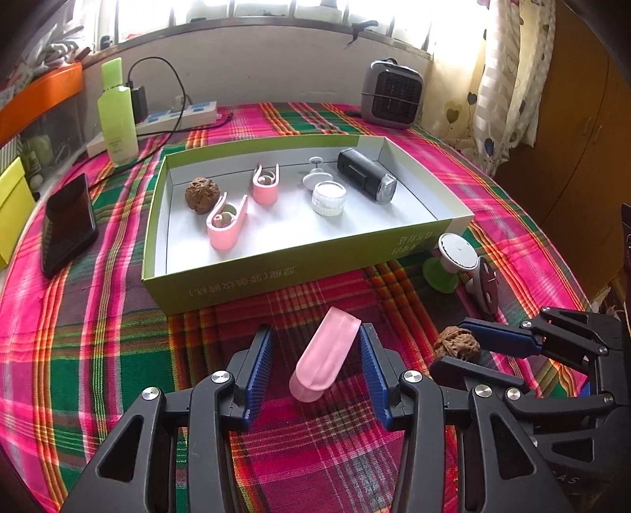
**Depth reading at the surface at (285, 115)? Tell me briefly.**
Looks like 37.1 cm.

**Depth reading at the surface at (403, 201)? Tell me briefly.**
Looks like 22.4 cm.

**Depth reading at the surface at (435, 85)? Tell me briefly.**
Looks like 51.0 cm.

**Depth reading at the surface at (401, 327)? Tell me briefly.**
Looks like 14.0 cm.

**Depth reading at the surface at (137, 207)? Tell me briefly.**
Looks like 17.6 cm.

